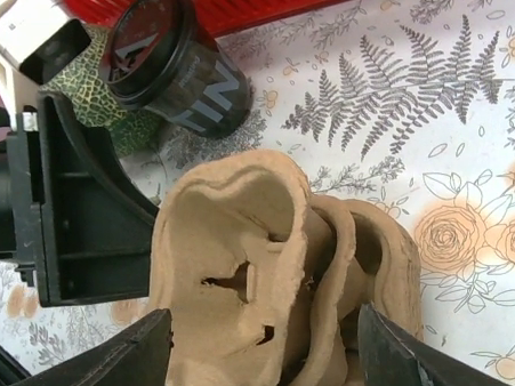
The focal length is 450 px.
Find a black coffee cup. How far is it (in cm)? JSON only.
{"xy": [162, 64], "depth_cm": 30.3}
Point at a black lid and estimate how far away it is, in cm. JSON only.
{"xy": [137, 67], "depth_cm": 29.9}
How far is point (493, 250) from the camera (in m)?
0.242
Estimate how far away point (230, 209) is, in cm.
20.5
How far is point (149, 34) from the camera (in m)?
0.313
